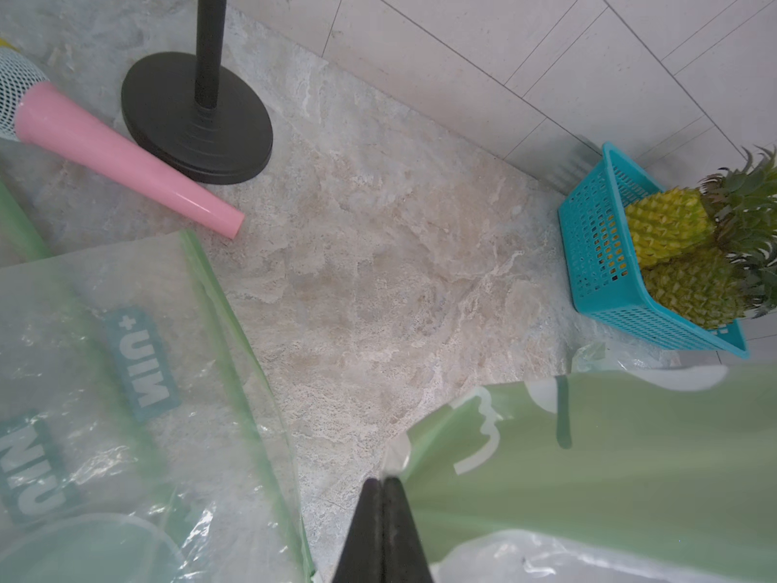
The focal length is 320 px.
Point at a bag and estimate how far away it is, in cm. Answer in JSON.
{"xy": [113, 460], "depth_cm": 18.9}
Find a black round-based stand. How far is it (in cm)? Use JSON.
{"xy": [197, 118], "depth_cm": 26.4}
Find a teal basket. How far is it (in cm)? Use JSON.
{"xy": [611, 296], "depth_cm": 43.7}
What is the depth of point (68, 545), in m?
0.171
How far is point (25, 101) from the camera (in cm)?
19.1
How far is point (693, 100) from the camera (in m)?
0.465
